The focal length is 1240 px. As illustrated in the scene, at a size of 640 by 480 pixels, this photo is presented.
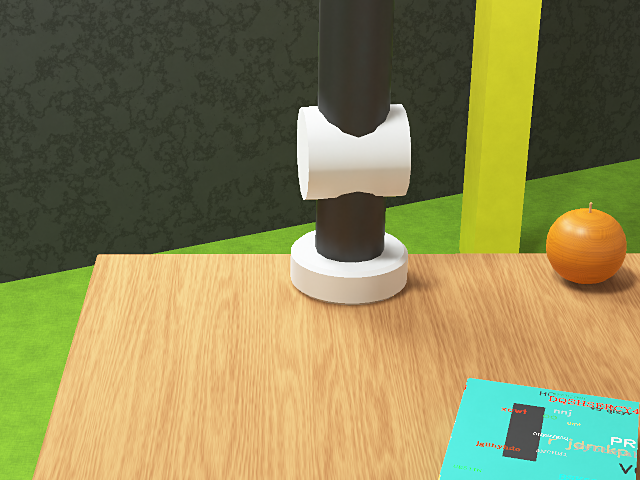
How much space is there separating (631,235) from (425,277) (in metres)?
2.548

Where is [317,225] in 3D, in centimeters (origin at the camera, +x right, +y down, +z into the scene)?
(-0.2, -1.4, 117.8)

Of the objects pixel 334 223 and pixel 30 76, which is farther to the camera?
pixel 30 76

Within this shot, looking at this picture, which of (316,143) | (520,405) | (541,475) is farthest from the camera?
(316,143)

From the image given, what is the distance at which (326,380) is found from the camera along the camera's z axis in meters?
1.040

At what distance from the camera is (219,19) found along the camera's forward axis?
3292 millimetres

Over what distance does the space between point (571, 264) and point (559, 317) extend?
0.061 metres

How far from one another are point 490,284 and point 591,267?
99 mm

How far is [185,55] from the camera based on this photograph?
129.34 inches

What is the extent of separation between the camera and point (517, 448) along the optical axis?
2.934 ft

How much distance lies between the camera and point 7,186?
3188 mm

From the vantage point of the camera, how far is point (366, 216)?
3.783 ft

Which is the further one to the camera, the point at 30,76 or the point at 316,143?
the point at 30,76

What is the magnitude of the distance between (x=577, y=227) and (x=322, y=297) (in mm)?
252

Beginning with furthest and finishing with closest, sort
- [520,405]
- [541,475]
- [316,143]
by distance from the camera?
1. [316,143]
2. [520,405]
3. [541,475]

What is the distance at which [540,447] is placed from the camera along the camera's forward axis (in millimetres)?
896

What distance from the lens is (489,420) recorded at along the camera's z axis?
92.8 cm

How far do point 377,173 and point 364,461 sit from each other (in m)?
0.298

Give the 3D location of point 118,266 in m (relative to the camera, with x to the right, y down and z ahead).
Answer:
(-0.201, 0.026, 1.233)

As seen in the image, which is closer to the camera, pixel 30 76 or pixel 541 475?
pixel 541 475

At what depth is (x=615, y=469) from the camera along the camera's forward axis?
0.872 m

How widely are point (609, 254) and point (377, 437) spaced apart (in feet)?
1.127

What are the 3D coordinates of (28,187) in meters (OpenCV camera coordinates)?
(-0.757, -0.136, 3.216)
